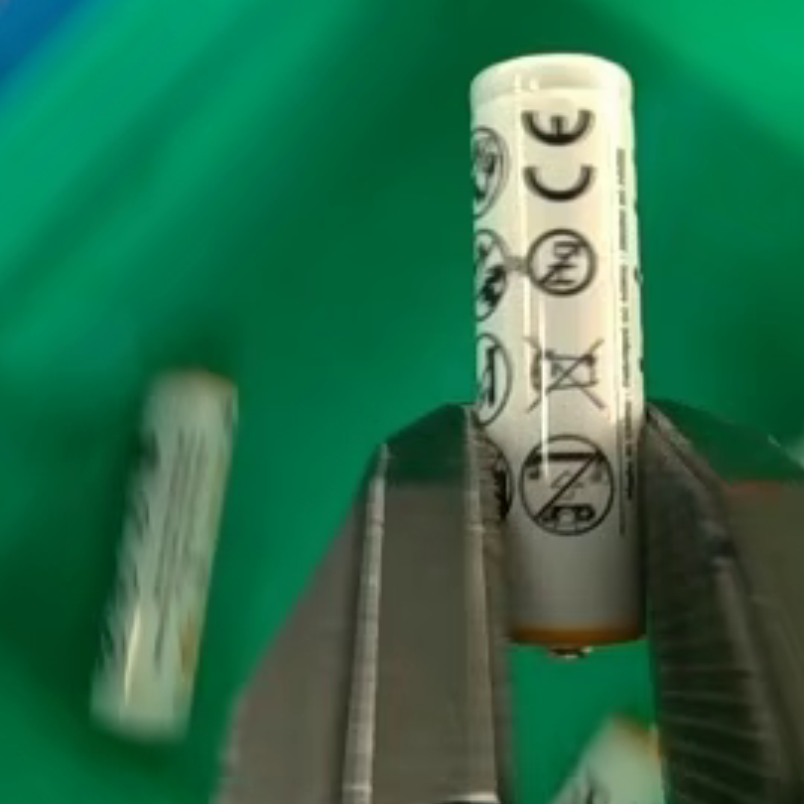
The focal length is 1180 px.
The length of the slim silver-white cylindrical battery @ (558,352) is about 2 inches.
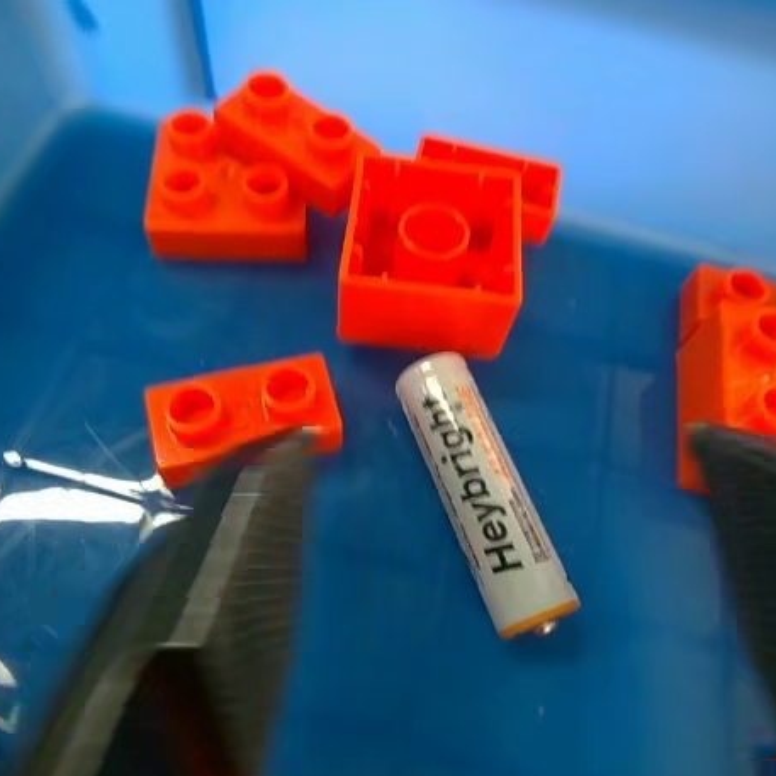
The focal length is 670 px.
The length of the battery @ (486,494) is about 2 inches.
